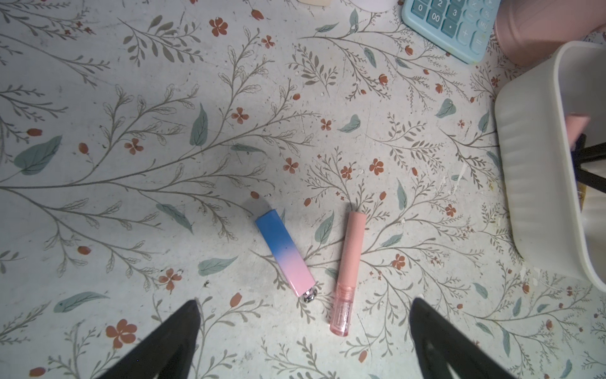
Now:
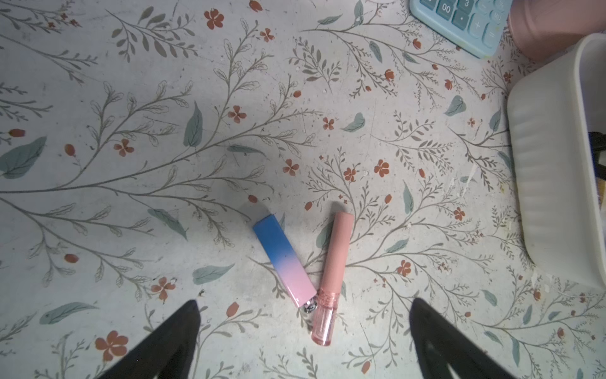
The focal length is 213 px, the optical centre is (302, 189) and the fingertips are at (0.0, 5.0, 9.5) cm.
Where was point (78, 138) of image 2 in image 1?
[91, 137]
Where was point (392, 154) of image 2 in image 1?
[386, 154]
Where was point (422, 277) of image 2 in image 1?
[415, 271]
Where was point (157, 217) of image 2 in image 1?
[165, 211]
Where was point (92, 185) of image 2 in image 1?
[103, 182]
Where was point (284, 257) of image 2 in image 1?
[285, 250]
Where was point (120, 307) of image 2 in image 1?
[129, 296]
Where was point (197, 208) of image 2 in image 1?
[203, 203]
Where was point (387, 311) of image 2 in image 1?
[383, 303]
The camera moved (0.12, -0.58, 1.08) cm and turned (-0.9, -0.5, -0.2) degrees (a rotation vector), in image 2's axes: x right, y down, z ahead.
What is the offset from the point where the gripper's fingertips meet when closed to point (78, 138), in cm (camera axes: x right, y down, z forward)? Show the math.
Match in image 1: (91, 137)
Lens distortion: small
Corrected for the turn = (91, 137) rotated by (0.9, 0.5, 0.2) degrees = (94, 133)
Disparity in x = 94 - 78 = 16 px
Pixels from centre = 94 - 302 = -208 px
Depth = (focal length * move right - pixels from centre * move ahead) / disparity = (213 * 0.12 - (-208) * 1.08) / 16 = (25.56 - (-224.64)) / 16 = 250.2 / 16 = 15.6 cm
Right of the camera ≈ -16.6 cm
Down from the camera ≈ -3.6 cm
From the fingertips = (right, down, depth) - fingertips = (-16.6, -3.6, 15.6) - (0.0, 5.0, 9.5) = (-16.6, -8.6, 6.1) cm
Between the fingers? no
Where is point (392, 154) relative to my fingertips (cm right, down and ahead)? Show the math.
Match in image 1: (386, 154)
Lens distortion: small
Corrected for the turn = (386, 154) rotated by (0.9, 0.5, 0.2) degrees = (389, 151)
Disparity in x = 389 - 392 = -3 px, too small to triangulate
Estimated depth ≈ 21.5 cm
Right of the camera ≈ 9.1 cm
Down from the camera ≈ -3.3 cm
From the fingertips = (right, down, depth) - fingertips = (9.1, -3.3, 21.5) - (0.0, 5.0, 9.5) = (9.1, -8.3, 12.0) cm
Between the fingers? no
